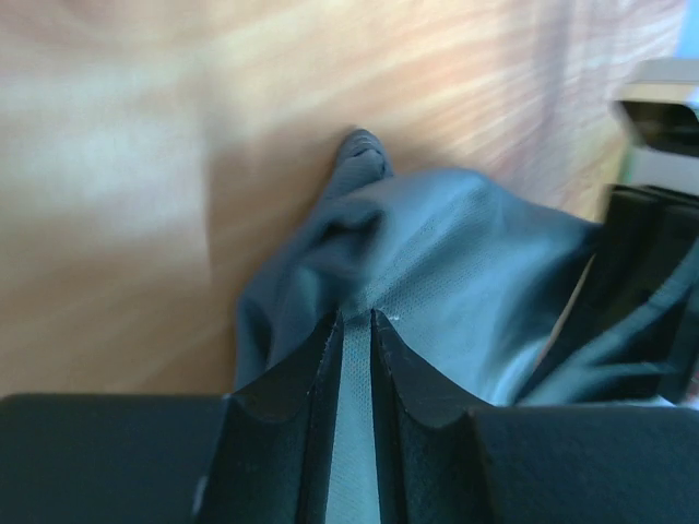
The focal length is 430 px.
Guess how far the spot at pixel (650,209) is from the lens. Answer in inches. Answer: Roughly 8 inches.
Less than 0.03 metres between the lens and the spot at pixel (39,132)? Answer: Nope.
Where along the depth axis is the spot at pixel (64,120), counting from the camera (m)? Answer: Roughly 0.08 metres.
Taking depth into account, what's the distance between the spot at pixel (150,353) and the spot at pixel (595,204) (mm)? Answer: Roughly 437 millimetres.
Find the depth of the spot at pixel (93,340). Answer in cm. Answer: Roughly 9 centimetres.
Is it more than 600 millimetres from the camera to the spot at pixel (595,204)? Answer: Nope.
